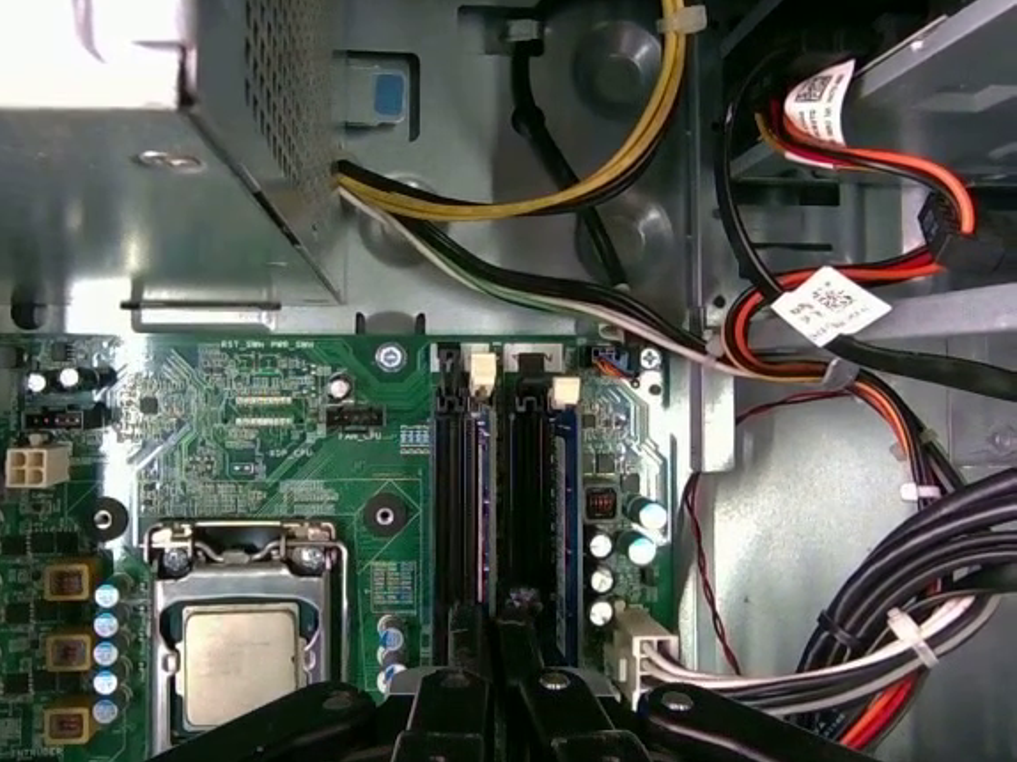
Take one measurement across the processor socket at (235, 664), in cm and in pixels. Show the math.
True span ≈ 3.1 cm
Edge pixels: (179, 668), (299, 661)
Span in pixels = √((299 - 179)² + (668 - 661)²) = 120 px
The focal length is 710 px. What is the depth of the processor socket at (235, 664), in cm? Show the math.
Distance = focal length · true span / span in pixels = 710 · 3.1 / 120 = 18.3 cm
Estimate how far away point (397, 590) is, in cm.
19.2
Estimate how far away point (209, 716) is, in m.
0.18
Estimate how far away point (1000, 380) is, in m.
0.14
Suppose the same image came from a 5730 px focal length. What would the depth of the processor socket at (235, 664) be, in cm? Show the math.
Distance = focal length · true span / span in pixels = 5730 · 3.1 / 120 = 148.0 cm
